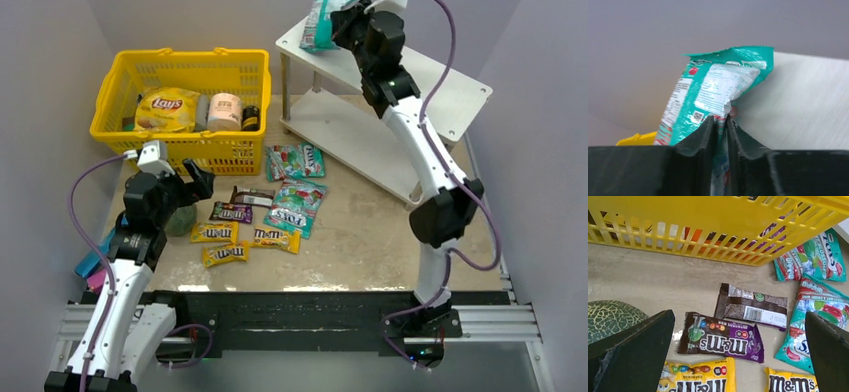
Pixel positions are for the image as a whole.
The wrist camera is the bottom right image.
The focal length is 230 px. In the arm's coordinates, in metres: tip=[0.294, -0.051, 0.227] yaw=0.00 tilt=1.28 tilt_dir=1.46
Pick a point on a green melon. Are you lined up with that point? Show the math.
Green melon: at (596, 323)
Spot straight below the gripper: (691, 349)
Gap right in the picture ~ -0.099 m
Gap up in the picture ~ 0.006 m
Picture right, in the arm's axes = (cos(yaw), sin(yaw)) = (cos(0.00), sin(0.00)) = (1.000, 0.000)
Picture up, in the arm's axes = (-sin(yaw), cos(yaw)) = (0.000, 1.000)
Move = gap right * picture right + gap up * picture up = -0.099 * (1.000, 0.000) + 0.006 * (0.000, 1.000) = (-0.099, 0.006) m
Target = tip + move = (0.294, -0.051) + (-0.099, 0.006) = (0.195, -0.045) m
Length of the move = sqrt((-0.099)**2 + 0.006**2) = 0.099 m
Lined up (within 0.02 m)? 0.099 >= 0.02, so no
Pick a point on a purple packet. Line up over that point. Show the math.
Purple packet: at (721, 340)
Spot straight below the gripper: (691, 349)
Gap right in the picture ~ 0.042 m
Gap up in the picture ~ 0.013 m
Picture right, in the arm's axes = (cos(yaw), sin(yaw)) = (cos(0.00), sin(0.00)) = (1.000, 0.000)
Picture up, in the arm's axes = (-sin(yaw), cos(yaw)) = (0.000, 1.000)
Move = gap right * picture right + gap up * picture up = 0.042 * (1.000, 0.000) + 0.013 * (0.000, 1.000) = (0.042, 0.013) m
Target = tip + move = (0.294, -0.051) + (0.042, 0.013) = (0.336, -0.038) m
Length of the move = sqrt(0.042**2 + 0.013**2) = 0.044 m
Lined up before moving (within 0.02 m)? 0.044 >= 0.02, so no
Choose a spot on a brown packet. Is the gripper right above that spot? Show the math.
Brown packet: at (750, 307)
Spot straight below the gripper: (691, 349)
Gap right in the picture ~ 0.087 m
Gap up in the picture ~ 0.068 m
Picture right, in the arm's axes = (cos(yaw), sin(yaw)) = (cos(0.00), sin(0.00)) = (1.000, 0.000)
Picture up, in the arm's axes = (-sin(yaw), cos(yaw)) = (0.000, 1.000)
Move = gap right * picture right + gap up * picture up = 0.087 * (1.000, 0.000) + 0.068 * (0.000, 1.000) = (0.087, 0.068) m
Target = tip + move = (0.294, -0.051) + (0.087, 0.068) = (0.381, 0.017) m
Length of the move = sqrt(0.087**2 + 0.068**2) = 0.110 m
Lined up (within 0.02 m)? 0.110 >= 0.02, so no
